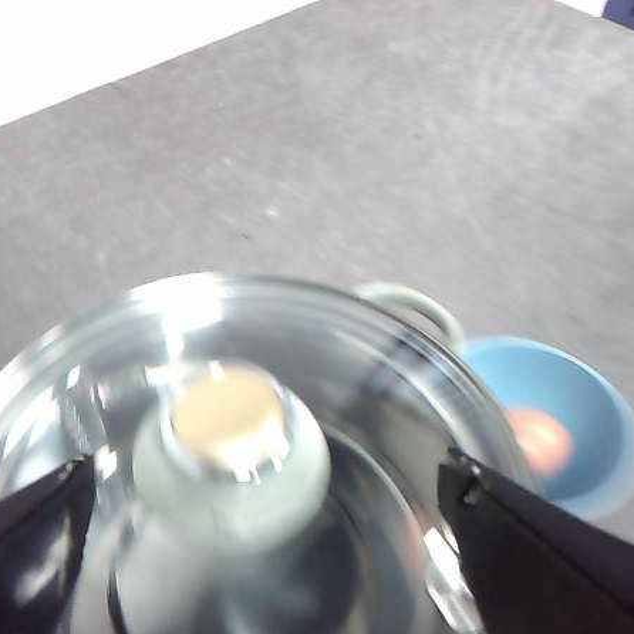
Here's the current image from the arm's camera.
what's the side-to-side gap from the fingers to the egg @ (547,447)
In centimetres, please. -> 16.6 centimetres right or so.
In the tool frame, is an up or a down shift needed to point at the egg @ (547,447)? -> Move down.
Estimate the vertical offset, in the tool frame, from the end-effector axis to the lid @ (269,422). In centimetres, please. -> Move 2.8 centimetres down.
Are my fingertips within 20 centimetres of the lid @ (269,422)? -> yep
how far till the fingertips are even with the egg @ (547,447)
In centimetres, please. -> Around 22.5 centimetres forward.
